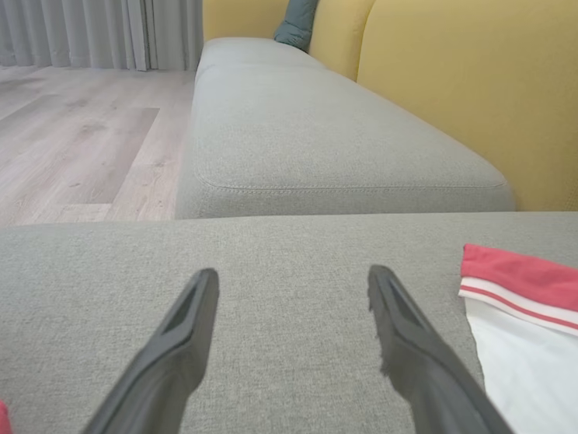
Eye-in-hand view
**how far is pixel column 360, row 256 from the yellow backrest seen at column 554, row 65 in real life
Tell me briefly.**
Best guess: 21.9 inches.

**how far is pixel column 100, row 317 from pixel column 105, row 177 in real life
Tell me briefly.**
Best guess: 48.5 inches.

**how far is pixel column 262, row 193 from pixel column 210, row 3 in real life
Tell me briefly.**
Best guess: 95.1 inches.

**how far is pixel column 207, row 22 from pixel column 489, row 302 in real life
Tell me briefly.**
Best guess: 108.6 inches.

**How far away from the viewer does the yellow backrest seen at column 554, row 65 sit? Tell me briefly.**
Roughly 24.6 inches.

